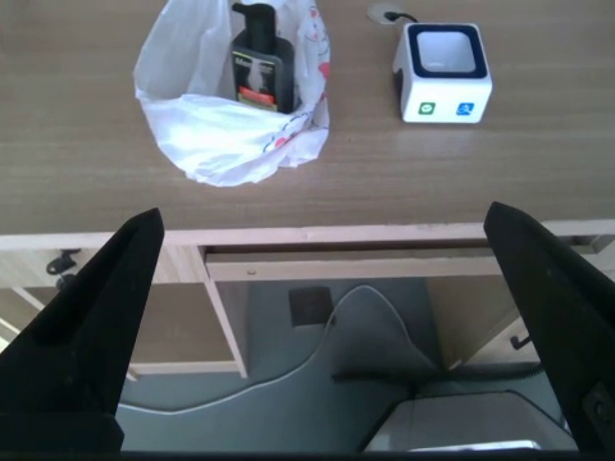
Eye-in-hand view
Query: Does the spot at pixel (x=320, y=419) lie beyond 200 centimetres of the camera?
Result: no
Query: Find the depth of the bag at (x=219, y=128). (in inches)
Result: 16.4 inches
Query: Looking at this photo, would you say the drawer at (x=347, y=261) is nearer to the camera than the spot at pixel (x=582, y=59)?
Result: yes
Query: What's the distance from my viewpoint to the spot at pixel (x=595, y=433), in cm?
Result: 8.7 centimetres
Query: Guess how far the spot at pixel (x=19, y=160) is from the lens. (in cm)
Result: 46.9 centimetres
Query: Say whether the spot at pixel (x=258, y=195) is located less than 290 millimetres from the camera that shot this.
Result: no
